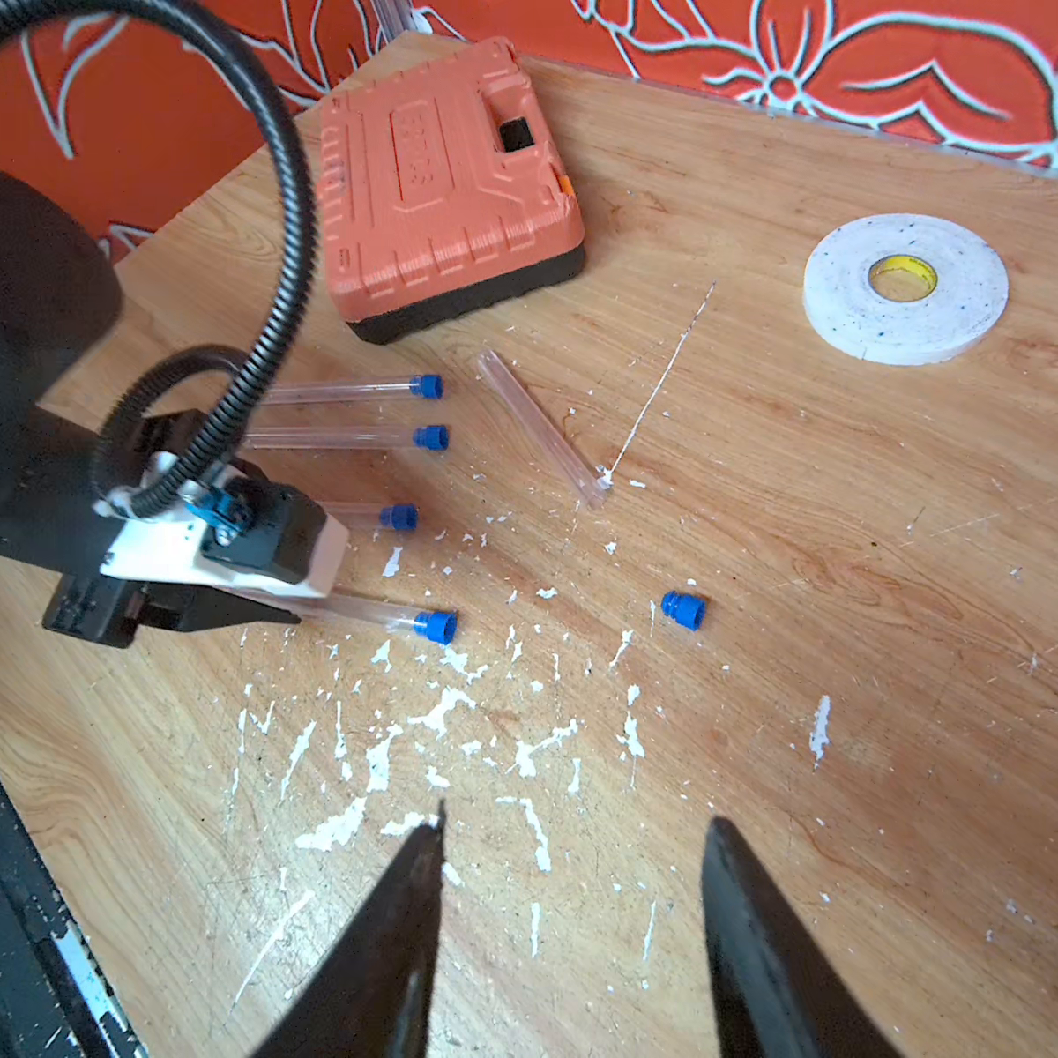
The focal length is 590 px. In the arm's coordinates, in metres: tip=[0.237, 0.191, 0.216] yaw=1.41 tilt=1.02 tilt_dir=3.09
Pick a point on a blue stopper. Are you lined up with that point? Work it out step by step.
Blue stopper: pixel (683, 607)
Spot straight below the gripper: (652, 889)
Offset right in the picture ≈ 0.023 m
Offset up in the picture ≈ 0.118 m
Picture right, in the arm's axes = (cos(yaw), sin(yaw)) = (cos(1.41), sin(1.41)) = (0.160, 0.987)
Picture up, in the arm's axes = (-sin(yaw), cos(yaw)) = (-0.987, 0.160)
Move = offset right · picture right + offset up · picture up = 0.023 · (0.160, 0.987) + 0.118 · (-0.987, 0.160) = (-0.113, 0.042) m
New position = tip + move = (0.237, 0.191) + (-0.113, 0.042) = (0.124, 0.233) m
Distance to move = √((-0.113)² + 0.042²) = 0.121 m
Lined up (within 0.02 m)? 0.121 ≥ 0.02, so no
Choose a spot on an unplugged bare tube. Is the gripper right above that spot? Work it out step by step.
Unplugged bare tube: pixel (495, 372)
Spot straight below the gripper: (652, 889)
Offset right in the picture ≈ -0.095 m
Offset up in the picture ≈ 0.297 m
Picture right, in the arm's axes = (cos(yaw), sin(yaw)) = (cos(1.41), sin(1.41)) = (0.160, 0.987)
Picture up, in the arm's axes = (-sin(yaw), cos(yaw)) = (-0.987, 0.160)
Move = offset right · picture right + offset up · picture up = -0.095 · (0.160, 0.987) + 0.297 · (-0.987, 0.160) = (-0.308, -0.046) m
New position = tip + move = (0.237, 0.191) + (-0.308, -0.046) = (-0.071, 0.145) m
Distance to move = √((-0.308)² + (-0.046)²) = 0.311 m
Lined up (within 0.02 m)? 0.311 ≥ 0.02, so no
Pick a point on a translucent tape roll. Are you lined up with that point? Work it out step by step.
Translucent tape roll: pixel (912, 248)
Spot straight below the gripper: (652, 889)
Offset right in the picture ≈ 0.199 m
Offset up in the picture ≈ 0.357 m
Picture right, in the arm's axes = (cos(yaw), sin(yaw)) = (cos(1.41), sin(1.41)) = (0.160, 0.987)
Picture up, in the arm's axes = (-sin(yaw), cos(yaw)) = (-0.987, 0.160)
Move = offset right · picture right + offset up · picture up = 0.199 · (0.160, 0.987) + 0.357 · (-0.987, 0.160) = (-0.321, 0.254) m
New position = tip + move = (0.237, 0.191) + (-0.321, 0.254) = (-0.084, 0.445) m
Distance to move = √((-0.321)² + 0.254²) = 0.409 m
Lined up (within 0.02 m)? 0.409 ≥ 0.02, so no
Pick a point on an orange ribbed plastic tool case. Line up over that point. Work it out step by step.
Orange ribbed plastic tool case: pixel (448, 207)
Spot straight below the gripper: (652, 889)
Offset right in the picture ≈ -0.125 m
Offset up in the picture ≈ 0.404 m
Picture right, in the arm's axes = (cos(yaw), sin(yaw)) = (cos(1.41), sin(1.41)) = (0.160, 0.987)
Picture up, in the arm's axes = (-sin(yaw), cos(yaw)) = (-0.987, 0.160)
Move = offset right · picture right + offset up · picture up = -0.125 · (0.160, 0.987) + 0.404 · (-0.987, 0.160) = (-0.419, -0.059) m
New position = tip + move = (0.237, 0.191) + (-0.419, -0.059) = (-0.182, 0.132) m
Distance to move = √((-0.419)² + (-0.059)²) = 0.423 m
Already lined up (within 0.02 m)? 0.423 ≥ 0.02, so no
